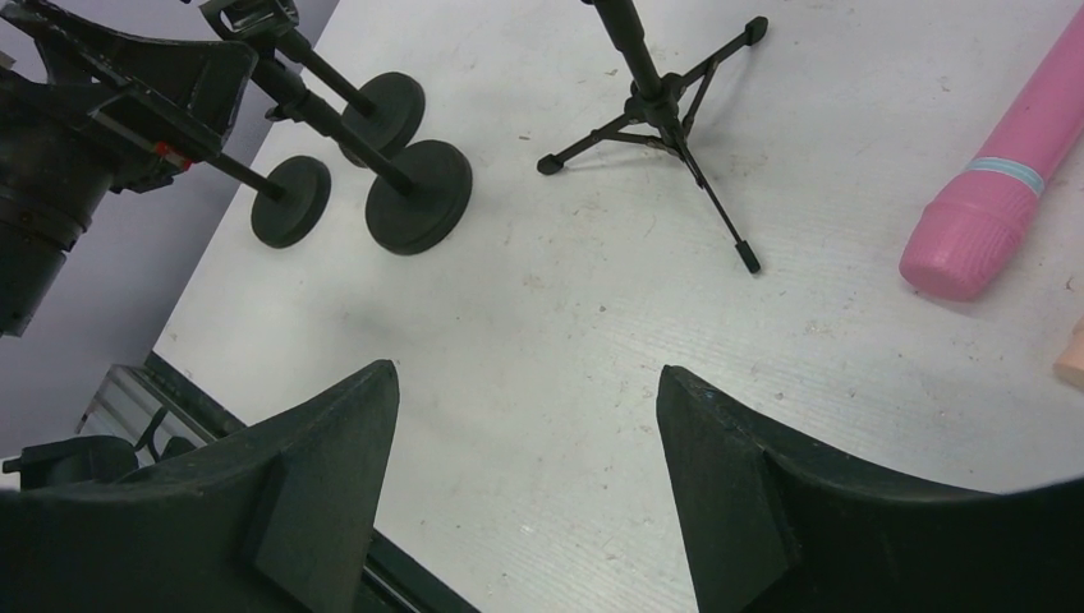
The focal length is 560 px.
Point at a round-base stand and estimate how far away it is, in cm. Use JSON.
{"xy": [412, 220], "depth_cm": 50.3}
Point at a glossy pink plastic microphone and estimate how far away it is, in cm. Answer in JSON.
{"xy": [977, 217], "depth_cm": 27.4}
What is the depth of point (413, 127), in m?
0.56
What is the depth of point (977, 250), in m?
0.27
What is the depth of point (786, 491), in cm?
7.4
